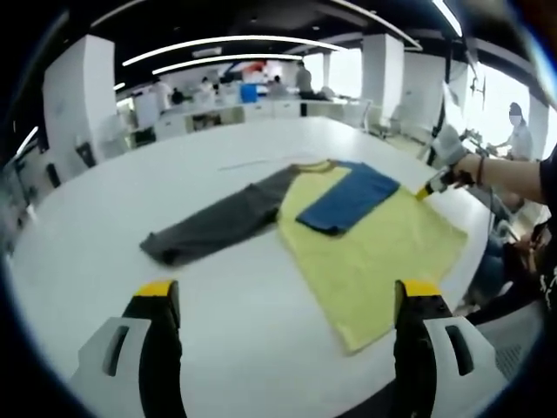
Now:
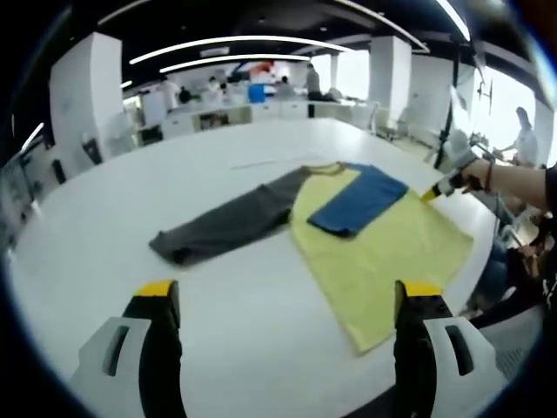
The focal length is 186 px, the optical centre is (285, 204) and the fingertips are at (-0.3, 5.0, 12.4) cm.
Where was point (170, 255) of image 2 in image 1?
[160, 256]
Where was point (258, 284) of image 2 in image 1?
[246, 283]
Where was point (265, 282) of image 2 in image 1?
[253, 282]
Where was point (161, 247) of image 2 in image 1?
[152, 248]
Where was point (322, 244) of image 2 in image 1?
[311, 242]
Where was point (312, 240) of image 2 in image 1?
[300, 239]
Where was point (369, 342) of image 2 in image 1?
[359, 341]
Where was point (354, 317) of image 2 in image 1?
[344, 316]
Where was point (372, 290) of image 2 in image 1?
[363, 288]
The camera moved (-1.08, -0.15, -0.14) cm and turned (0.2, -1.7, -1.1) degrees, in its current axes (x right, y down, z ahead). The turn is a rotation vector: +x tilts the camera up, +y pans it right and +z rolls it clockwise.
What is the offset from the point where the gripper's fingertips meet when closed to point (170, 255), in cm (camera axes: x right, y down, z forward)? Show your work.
Same point in image 1: (160, 256)
Lens distortion: too large to triangulate
Depth by eye ≈ 25.3 cm
Right of the camera ≈ -18.9 cm
Down from the camera ≈ 8.4 cm
Offset = (right, down, depth) - fingertips = (-18.9, 8.4, 25.3) - (-0.3, 5.0, 12.4) = (-18.6, 3.4, 12.9) cm
Between the fingers? no
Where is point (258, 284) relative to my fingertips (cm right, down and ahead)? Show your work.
Same point in image 1: (246, 283)
Lens distortion: small
With the camera's turn undone = (246, 283) rotated by (-0.2, 1.7, 1.1) degrees = (250, 283)
Disparity in x = 250 - 258 = -8 px, too small to triangulate
Depth by eye ≈ 22.8 cm
Right of the camera ≈ -3.6 cm
Down from the camera ≈ 10.6 cm
Offset = (right, down, depth) - fingertips = (-3.6, 10.6, 22.8) - (-0.3, 5.0, 12.4) = (-3.3, 5.6, 10.4) cm
Between the fingers? no
